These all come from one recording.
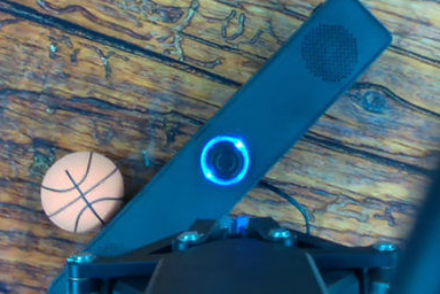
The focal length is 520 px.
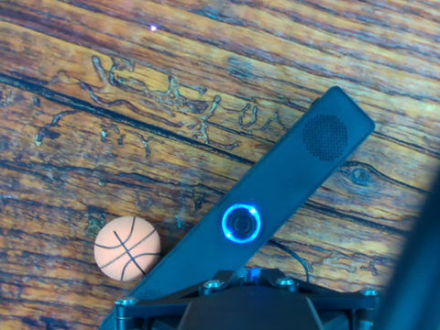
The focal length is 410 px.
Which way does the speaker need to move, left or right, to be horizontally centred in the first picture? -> left
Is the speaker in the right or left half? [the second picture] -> right
